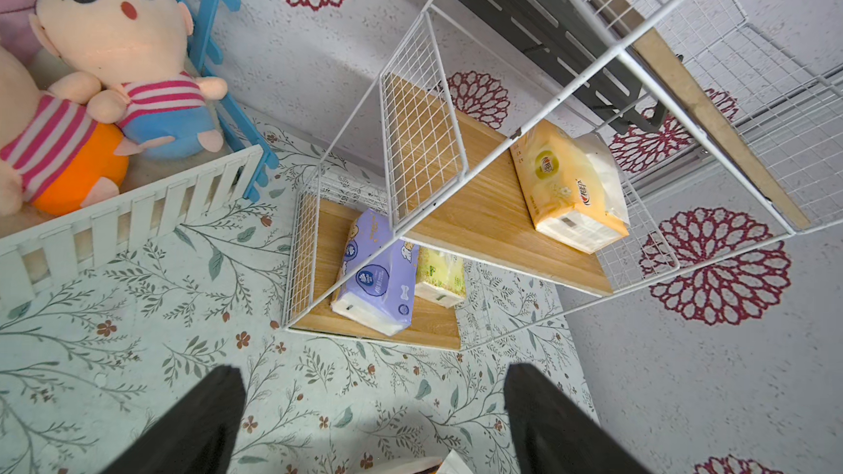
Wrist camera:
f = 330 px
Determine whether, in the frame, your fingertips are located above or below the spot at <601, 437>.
above
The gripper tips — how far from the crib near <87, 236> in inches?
12.6 in
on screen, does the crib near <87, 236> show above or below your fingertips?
above
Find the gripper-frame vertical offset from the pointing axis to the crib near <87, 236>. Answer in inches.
down by 2.8 in
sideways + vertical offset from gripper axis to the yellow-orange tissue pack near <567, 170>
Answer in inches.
right by 7.6 in, down by 1.8 in
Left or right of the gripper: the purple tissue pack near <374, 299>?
left
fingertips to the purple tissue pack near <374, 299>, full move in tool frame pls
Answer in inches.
left by 0.4 in, down by 8.3 in, forward by 10.0 in
